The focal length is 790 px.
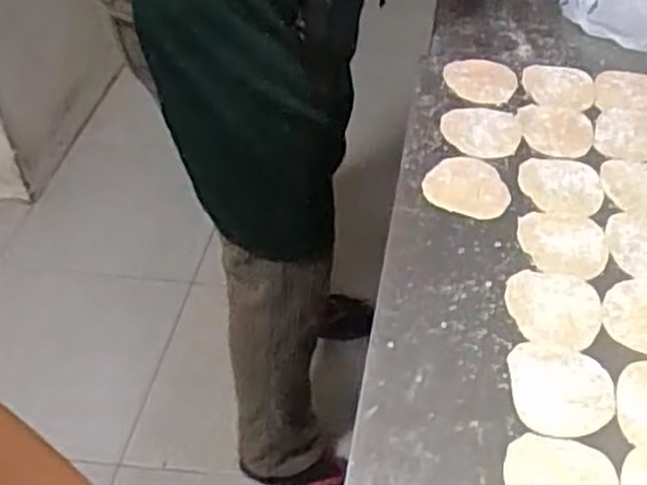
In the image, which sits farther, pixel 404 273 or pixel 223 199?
pixel 223 199

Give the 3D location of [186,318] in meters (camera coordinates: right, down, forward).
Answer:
(-0.264, 0.147, 1.677)

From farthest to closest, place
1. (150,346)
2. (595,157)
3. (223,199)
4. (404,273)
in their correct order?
(150,346) > (223,199) > (595,157) > (404,273)

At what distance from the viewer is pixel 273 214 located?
3.415 feet

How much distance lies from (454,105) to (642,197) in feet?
0.695

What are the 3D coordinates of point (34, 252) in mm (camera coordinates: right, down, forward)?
(-600, 14, 1829)

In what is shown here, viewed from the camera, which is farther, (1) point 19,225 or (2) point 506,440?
(1) point 19,225

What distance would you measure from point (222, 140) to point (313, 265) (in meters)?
0.194

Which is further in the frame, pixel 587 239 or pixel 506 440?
pixel 587 239

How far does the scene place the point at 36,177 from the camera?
70.19 inches

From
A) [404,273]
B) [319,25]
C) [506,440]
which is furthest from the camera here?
[319,25]

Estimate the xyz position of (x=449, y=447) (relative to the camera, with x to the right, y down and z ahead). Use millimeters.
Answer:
(87, 139, 542)

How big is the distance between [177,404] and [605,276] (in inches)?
45.74

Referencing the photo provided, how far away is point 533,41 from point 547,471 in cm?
53.0

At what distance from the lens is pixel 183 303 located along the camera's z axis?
1.694 meters

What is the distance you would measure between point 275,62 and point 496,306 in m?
0.453

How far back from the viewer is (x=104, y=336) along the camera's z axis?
1.750 meters

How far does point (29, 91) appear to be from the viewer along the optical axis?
65.90 inches

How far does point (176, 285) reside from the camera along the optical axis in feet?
5.597

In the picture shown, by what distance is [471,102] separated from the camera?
31.01 inches

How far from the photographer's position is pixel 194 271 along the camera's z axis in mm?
1692

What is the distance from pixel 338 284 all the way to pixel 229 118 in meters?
0.708

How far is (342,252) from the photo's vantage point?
162.6cm
